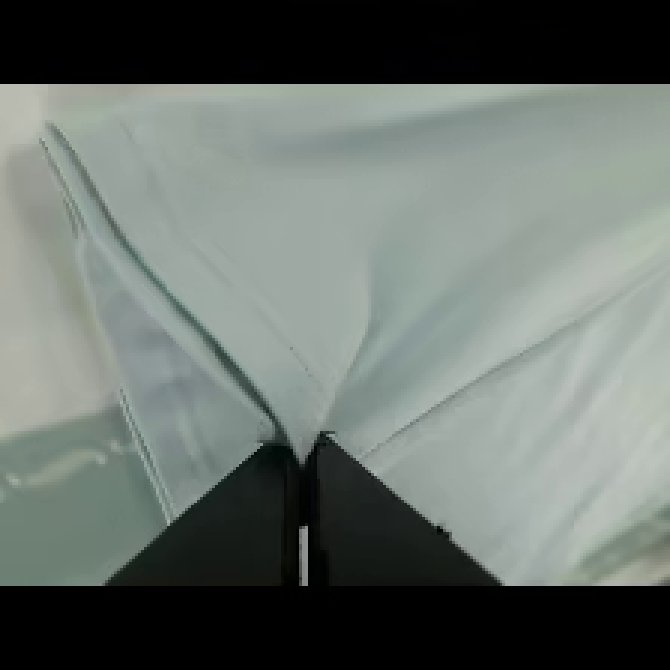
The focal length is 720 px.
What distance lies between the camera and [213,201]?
249mm

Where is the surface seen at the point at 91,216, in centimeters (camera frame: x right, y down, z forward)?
(-6.9, -4.0, 22.4)

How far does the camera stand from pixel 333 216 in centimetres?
27.5

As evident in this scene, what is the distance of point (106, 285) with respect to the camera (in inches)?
9.23

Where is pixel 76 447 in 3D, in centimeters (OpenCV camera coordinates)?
(-8.3, 3.5, 25.3)

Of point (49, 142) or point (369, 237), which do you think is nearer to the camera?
point (49, 142)

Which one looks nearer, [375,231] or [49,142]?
[49,142]

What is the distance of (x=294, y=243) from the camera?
0.270m

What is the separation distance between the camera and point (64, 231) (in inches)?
8.71

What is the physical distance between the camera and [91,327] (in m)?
0.238

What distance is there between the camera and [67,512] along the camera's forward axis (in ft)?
0.858

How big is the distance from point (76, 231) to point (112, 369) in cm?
5.0

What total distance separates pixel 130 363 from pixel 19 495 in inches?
2.35

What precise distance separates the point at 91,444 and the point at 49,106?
115 millimetres

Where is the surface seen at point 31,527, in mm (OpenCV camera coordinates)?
(-100, 65, 256)

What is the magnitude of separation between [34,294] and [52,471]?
0.066 m

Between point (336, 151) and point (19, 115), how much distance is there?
4.29 inches

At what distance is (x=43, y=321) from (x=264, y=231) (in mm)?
83

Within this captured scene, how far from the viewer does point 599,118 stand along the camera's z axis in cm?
32.2

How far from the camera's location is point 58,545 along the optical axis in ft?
0.869
